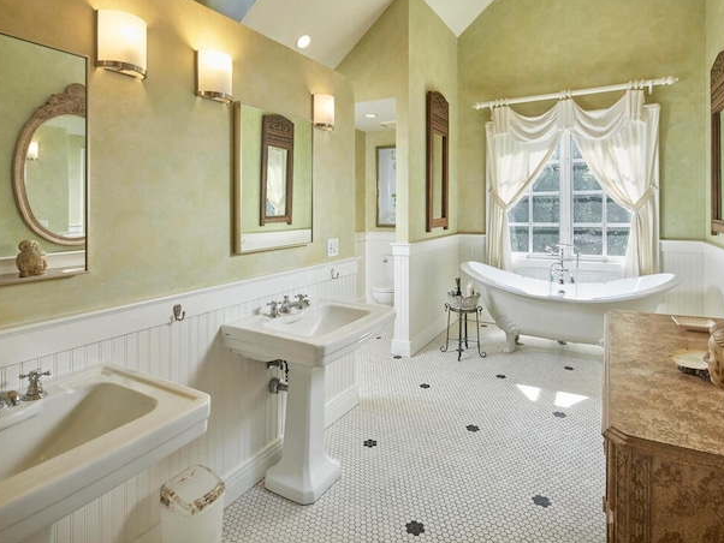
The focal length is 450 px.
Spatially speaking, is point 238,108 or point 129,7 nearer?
point 129,7

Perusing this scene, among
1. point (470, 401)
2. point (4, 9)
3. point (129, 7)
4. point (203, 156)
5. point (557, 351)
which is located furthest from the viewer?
point (557, 351)

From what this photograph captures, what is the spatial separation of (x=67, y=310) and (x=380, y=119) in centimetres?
410

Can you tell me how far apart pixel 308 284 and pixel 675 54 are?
14.0ft

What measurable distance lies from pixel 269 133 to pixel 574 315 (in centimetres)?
293

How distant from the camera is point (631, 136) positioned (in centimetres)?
437

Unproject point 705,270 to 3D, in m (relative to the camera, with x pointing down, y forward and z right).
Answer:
(-0.01, 4.10, 3.19)

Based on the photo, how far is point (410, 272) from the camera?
4223 millimetres

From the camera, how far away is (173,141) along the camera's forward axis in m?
1.87

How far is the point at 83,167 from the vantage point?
1556 mm

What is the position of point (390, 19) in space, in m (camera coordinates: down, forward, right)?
(-2.26, 4.03, 0.25)

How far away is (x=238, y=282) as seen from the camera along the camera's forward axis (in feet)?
7.27

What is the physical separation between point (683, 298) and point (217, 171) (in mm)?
4402

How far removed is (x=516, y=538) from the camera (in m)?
1.86

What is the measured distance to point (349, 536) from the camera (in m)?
1.89

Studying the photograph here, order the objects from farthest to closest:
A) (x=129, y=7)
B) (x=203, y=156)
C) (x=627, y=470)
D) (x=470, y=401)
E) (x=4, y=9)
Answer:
(x=470, y=401) > (x=203, y=156) > (x=129, y=7) > (x=4, y=9) > (x=627, y=470)

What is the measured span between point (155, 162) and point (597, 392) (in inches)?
131

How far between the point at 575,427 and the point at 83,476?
2.74m

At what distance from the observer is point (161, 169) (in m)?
1.83

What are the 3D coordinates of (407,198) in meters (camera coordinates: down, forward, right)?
(-0.67, 4.13, 0.42)

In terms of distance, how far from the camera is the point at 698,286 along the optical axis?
4208mm

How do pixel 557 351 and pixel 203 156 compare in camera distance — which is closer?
pixel 203 156

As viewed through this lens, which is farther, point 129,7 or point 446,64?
point 446,64
